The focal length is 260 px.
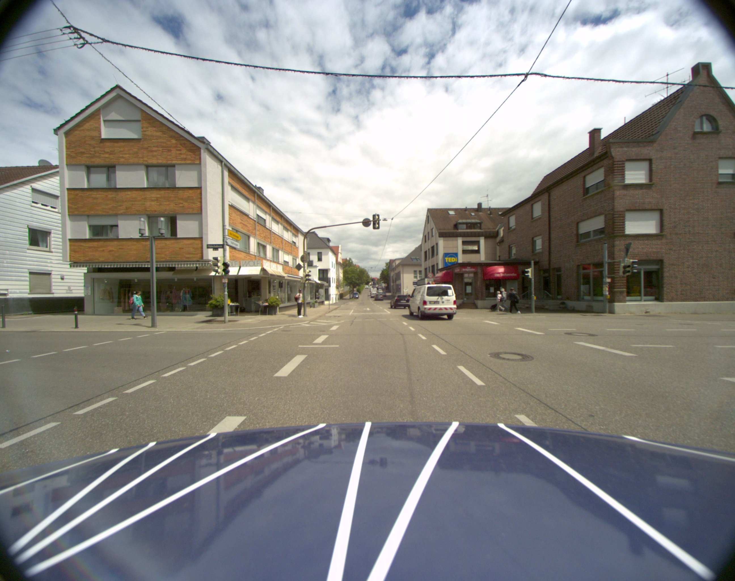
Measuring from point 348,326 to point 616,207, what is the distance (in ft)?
55.7

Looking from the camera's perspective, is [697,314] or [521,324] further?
[697,314]

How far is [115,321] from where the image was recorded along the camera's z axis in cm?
1356

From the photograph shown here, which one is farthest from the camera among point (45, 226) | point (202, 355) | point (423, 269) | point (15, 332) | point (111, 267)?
point (423, 269)

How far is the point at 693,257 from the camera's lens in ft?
49.1

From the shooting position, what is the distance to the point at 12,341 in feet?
28.8

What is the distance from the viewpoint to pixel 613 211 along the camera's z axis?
15.2 m

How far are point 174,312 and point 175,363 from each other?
573 inches

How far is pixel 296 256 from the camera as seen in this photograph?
106 ft

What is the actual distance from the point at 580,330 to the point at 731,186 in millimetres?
15590

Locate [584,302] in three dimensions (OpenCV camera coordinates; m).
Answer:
(14.52, 0.61, 17.36)

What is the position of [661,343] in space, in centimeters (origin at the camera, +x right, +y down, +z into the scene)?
(862, 149, 761)

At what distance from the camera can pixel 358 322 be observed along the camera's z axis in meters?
14.3

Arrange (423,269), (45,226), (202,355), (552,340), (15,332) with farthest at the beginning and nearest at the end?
(423,269)
(45,226)
(15,332)
(552,340)
(202,355)

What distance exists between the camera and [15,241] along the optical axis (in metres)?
15.5

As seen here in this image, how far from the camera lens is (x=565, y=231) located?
62.3 ft

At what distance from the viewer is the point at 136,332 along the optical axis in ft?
34.8

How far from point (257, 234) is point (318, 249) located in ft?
80.3

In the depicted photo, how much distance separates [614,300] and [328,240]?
40706mm

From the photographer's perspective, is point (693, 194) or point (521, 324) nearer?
point (521, 324)

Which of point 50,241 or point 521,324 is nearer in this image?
point 521,324

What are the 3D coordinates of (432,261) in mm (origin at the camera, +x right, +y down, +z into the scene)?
(10429, -5135, 42386)

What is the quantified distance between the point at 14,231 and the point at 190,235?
11.4 meters
